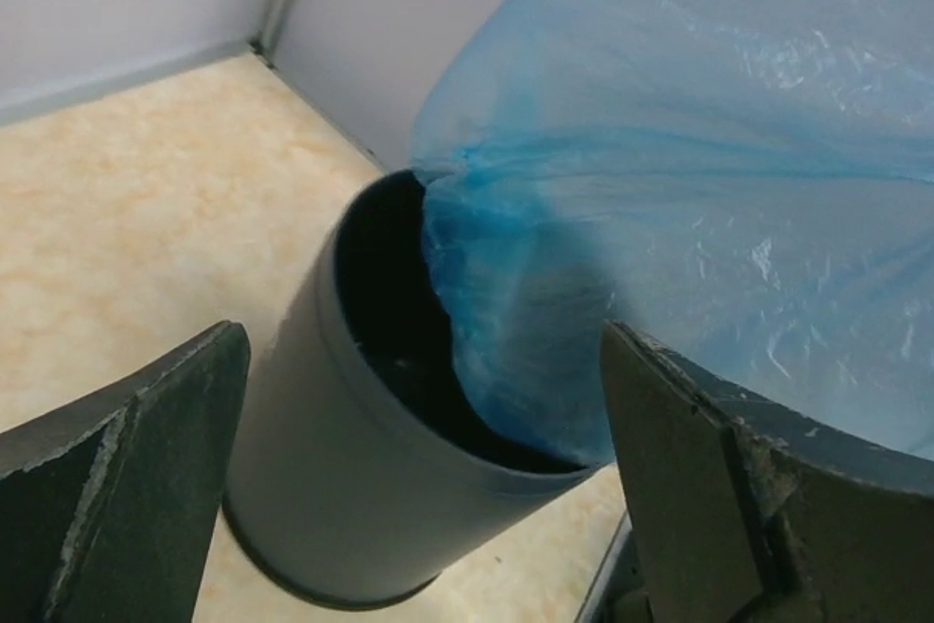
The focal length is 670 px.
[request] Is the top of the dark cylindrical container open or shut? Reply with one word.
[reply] Open
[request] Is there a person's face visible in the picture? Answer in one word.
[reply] No
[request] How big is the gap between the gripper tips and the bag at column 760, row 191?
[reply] I estimate 0.176m.
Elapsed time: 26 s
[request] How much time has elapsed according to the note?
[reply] The elapsed time is 26 seconds.
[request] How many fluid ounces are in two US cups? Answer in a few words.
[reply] 16 fluid ounces
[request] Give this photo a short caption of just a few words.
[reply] Blue plastic bag at a dark bin
